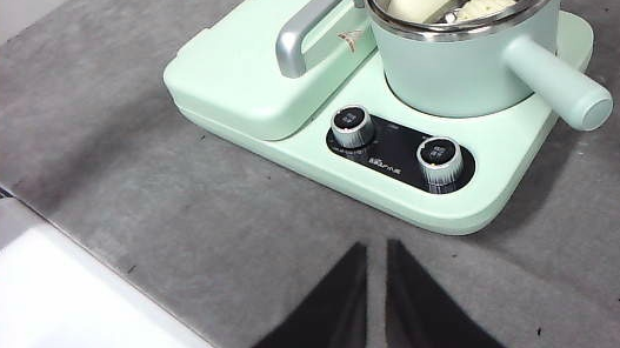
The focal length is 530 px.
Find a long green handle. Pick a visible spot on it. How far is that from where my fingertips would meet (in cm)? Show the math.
Where the fingertips would meet: at (378, 259), depth: about 12.3 cm
Long green handle: at (580, 99), depth: about 33.7 cm
Forward = object depth - fingertip depth = 33.7 - 12.3 = 21.4 cm
Right of the fingertips: about 13.0 cm
Down from the fingertips: about -5.1 cm
Distance = sqrt(forward^2 + right^2 + down^2) = sqrt(21.4^2 + 13.0^2 + (-5.1)^2) = 25.6 cm
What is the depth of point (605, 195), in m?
0.422
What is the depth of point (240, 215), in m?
0.488
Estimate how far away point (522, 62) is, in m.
0.379
